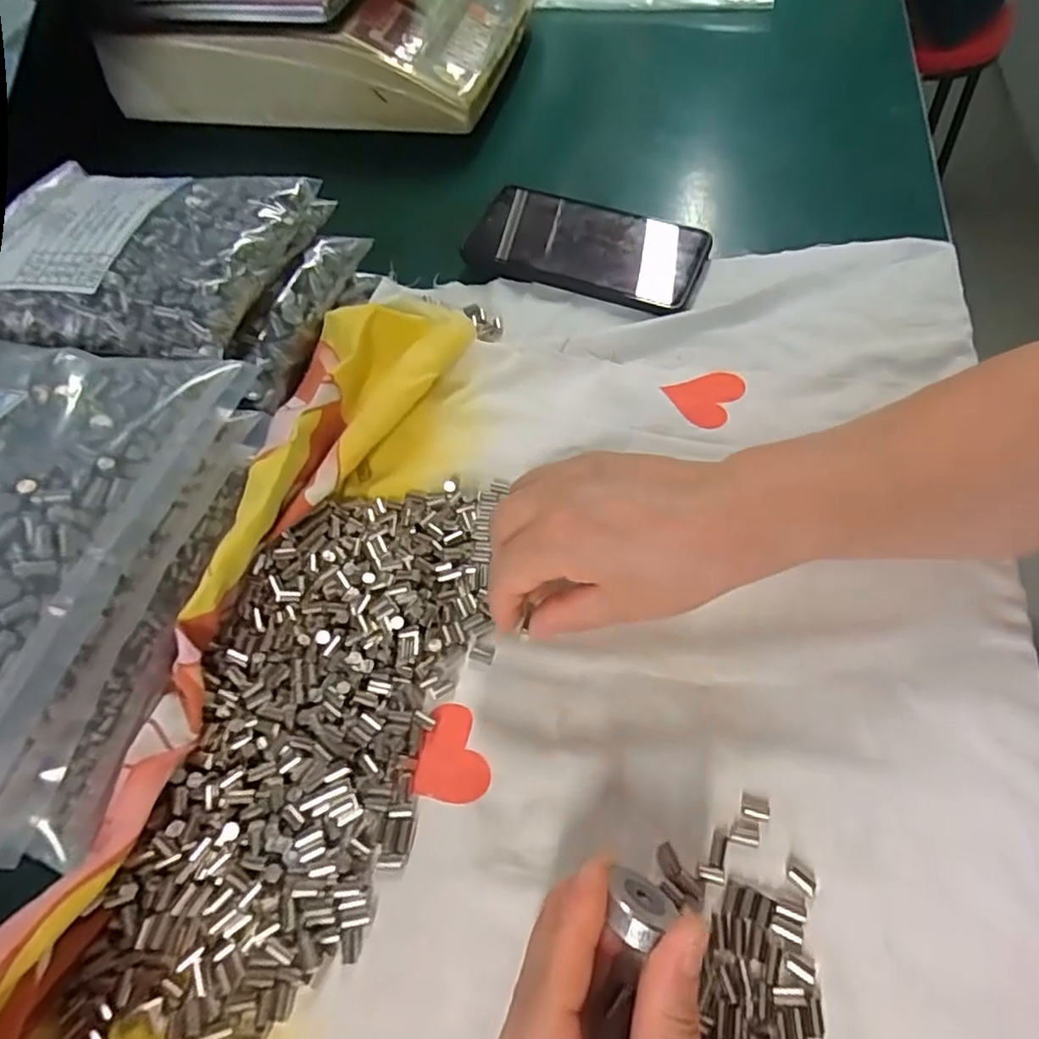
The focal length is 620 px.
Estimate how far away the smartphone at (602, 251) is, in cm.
43.0
